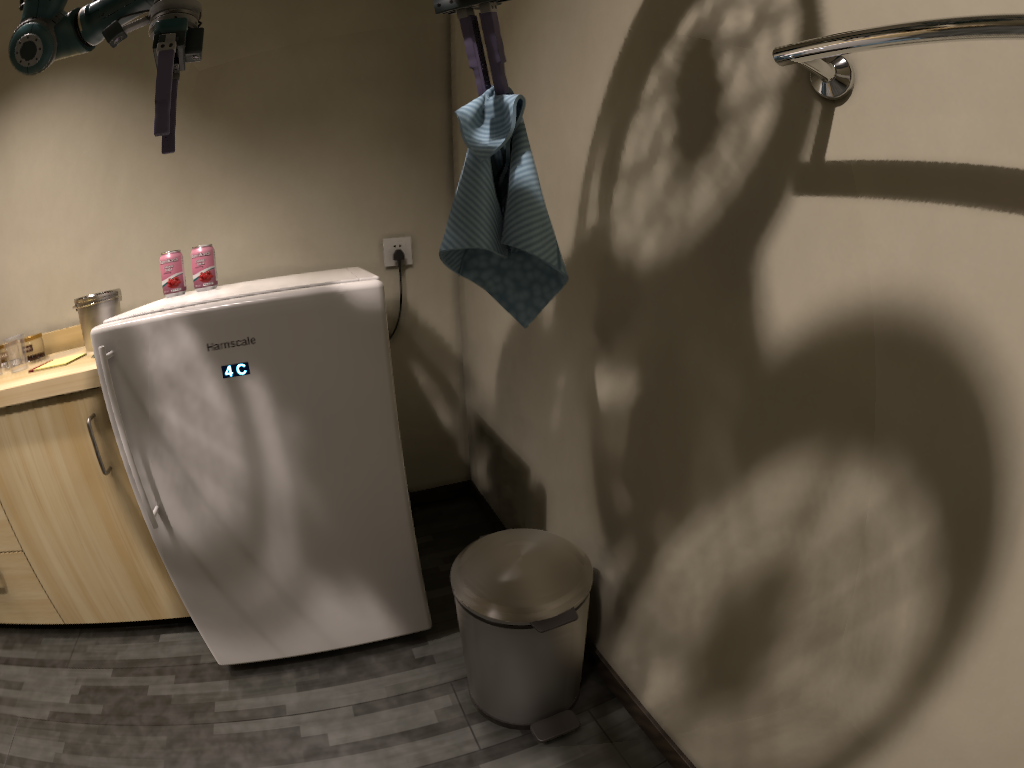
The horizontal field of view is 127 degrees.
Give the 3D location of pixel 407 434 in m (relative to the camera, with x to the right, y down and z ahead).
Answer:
(-0.350, 0.169, 1.520)

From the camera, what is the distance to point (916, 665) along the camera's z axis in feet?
0.863

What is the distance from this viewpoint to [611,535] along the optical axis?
0.797m

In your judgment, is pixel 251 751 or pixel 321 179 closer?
pixel 251 751

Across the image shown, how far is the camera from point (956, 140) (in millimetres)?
200

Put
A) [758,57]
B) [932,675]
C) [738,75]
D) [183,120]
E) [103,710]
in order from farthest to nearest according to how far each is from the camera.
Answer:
[183,120]
[103,710]
[738,75]
[758,57]
[932,675]

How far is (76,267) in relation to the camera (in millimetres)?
928

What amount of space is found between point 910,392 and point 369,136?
4.606ft

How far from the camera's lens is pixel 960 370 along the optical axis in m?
0.242

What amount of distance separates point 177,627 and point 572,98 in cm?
158.0

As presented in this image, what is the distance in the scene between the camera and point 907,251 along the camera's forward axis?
27.1 centimetres

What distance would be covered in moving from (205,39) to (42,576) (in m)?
1.595

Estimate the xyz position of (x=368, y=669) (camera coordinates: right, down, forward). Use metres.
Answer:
(-0.336, 0.668, 0.905)

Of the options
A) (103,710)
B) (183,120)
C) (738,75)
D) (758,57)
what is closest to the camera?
(758,57)

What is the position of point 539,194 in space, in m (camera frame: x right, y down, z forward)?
(0.030, -0.208, 0.480)

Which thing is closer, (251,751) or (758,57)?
(758,57)

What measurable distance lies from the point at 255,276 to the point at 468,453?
36.67 inches

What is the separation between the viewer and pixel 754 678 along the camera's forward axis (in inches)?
18.70

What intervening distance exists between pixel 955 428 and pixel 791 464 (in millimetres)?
191

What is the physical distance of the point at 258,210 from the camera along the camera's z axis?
1.140 meters

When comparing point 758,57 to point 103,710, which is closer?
point 758,57

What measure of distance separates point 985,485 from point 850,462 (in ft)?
0.468

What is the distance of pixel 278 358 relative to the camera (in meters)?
0.708
